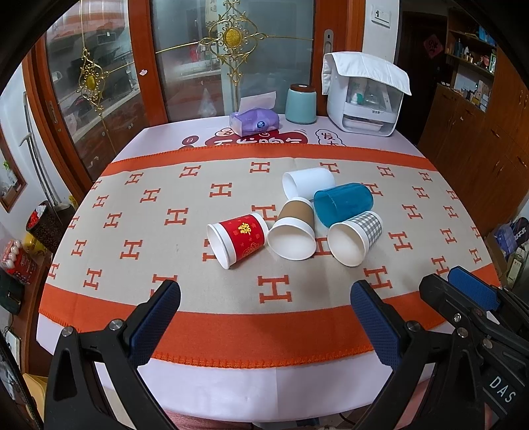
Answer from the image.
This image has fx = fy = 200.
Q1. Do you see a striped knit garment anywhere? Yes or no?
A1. no

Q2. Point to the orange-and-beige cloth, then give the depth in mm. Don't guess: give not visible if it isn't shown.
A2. (132, 215), 380 millimeters

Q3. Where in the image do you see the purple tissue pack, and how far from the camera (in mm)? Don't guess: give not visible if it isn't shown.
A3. (254, 122), 561 millimeters

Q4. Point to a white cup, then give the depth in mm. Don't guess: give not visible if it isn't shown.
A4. (309, 182), 359 millimeters

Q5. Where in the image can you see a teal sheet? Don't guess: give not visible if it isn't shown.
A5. not visible

